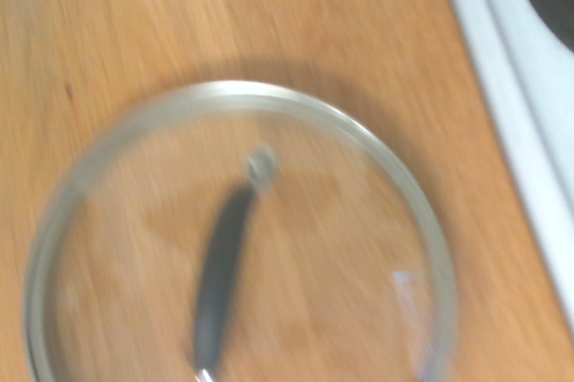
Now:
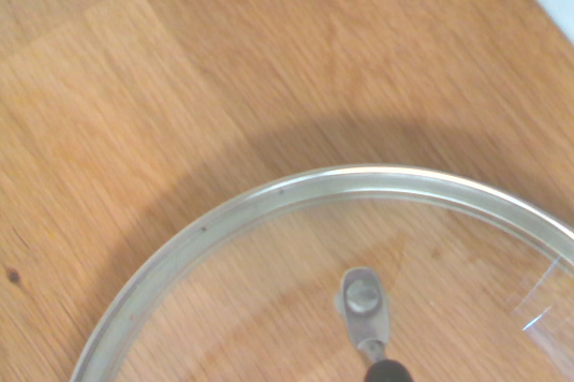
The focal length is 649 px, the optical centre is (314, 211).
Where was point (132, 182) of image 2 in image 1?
[159, 60]
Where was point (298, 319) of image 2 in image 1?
[227, 176]
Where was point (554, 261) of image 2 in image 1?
[400, 198]
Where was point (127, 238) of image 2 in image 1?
[143, 92]
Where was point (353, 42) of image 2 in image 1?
[330, 21]
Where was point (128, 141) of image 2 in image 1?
[166, 34]
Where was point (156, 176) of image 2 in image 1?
[175, 61]
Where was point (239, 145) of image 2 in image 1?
[233, 60]
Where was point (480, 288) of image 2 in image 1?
[346, 198]
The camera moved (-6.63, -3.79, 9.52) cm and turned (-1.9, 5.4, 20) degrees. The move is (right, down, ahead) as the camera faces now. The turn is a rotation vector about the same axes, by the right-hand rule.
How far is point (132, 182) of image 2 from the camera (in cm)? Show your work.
In image 1: (159, 60)
Lens distortion: small
Without the rotation = (159, 60) rotated by (1.9, -5.4, -20) degrees = (44, 108)
Parallax in x = 44 − 132 = -88 px
Pixels from centre = 44 − 314 = -270 px
Depth = (focal length × move right − pixels from centre × move ahead) ÷ parallax = (649 × (-6.63) − (-270) × 9.52) ÷ (-88) = (-4302.87 − (-2570.4)) ÷ (-88) = -1732.47 ÷ (-88) = 19.7 cm
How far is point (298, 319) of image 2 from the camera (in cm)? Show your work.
In image 1: (227, 176)
Lens distortion: small
Without the rotation = (227, 176) rotated by (1.9, -5.4, -20) degrees = (154, 197)
Parallax in x = 154 − 298 = -144 px
Pixels from centre = 154 − 314 = -160 px
Depth = (focal length × move right − pixels from centre × move ahead) ÷ parallax = (649 × (-6.63) − (-160) × 9.52) ÷ (-144) = (-4302.87 − (-1523.2)) ÷ (-144) = -2779.67 ÷ (-144) = 19.3 cm
